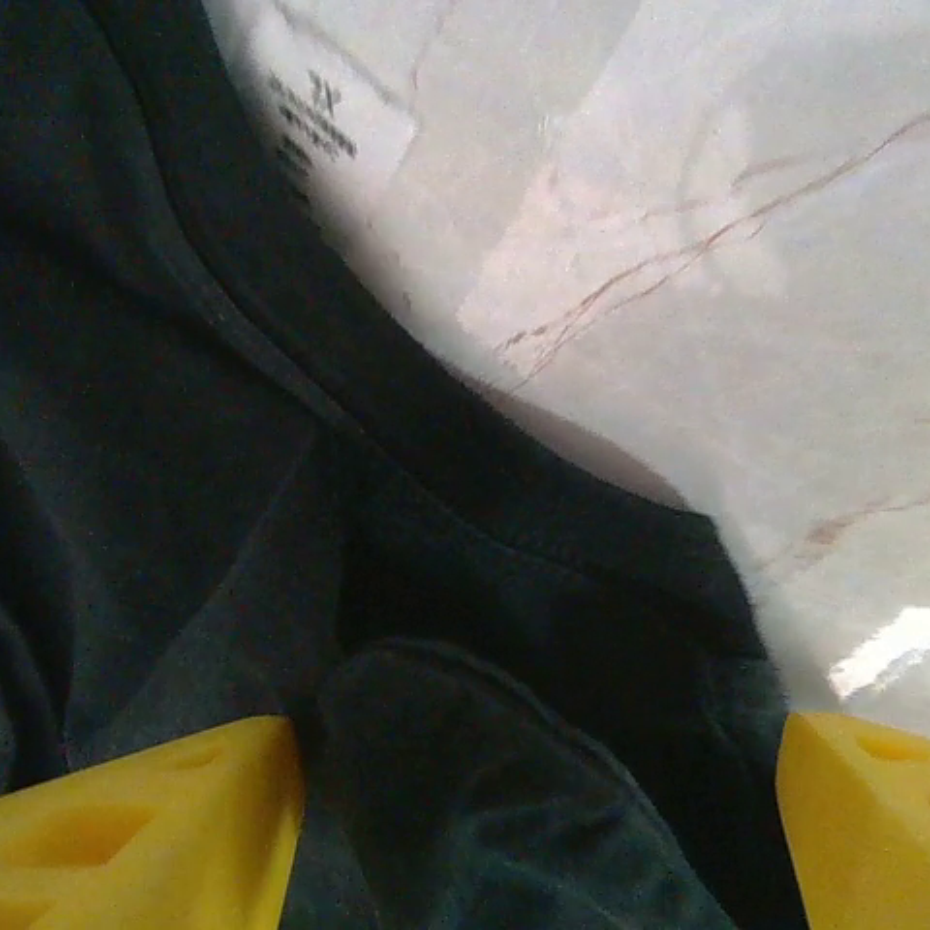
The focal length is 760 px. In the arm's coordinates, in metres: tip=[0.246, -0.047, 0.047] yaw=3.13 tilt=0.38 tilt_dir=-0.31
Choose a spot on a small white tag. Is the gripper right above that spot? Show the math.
Small white tag: at (332, 117)
Going straight down, the gripper lands at: (550, 732)
Gap right in the image ≈ -0.046 m
Gap up in the image ≈ 0.076 m
Image right, in the arm's axes = (cos(yaw), sin(yaw)) = (cos(3.13), sin(3.13)) = (-1.000, 0.012)
Image up, in the arm's axes = (-sin(yaw), cos(yaw)) = (-0.012, -1.000)
Move = gap right × image right + gap up × image up = -0.046 × (-1.000, 0.012) + 0.076 × (-0.012, -1.000) = (0.045, -0.077) m
New position = tip + move = (0.246, -0.047) + (0.045, -0.077) = (0.291, -0.124) m
Length of the move = √(0.045² + (-0.077)²) = 0.089 m
Lined up (within 0.02 m)? 0.089 ≥ 0.02, so no
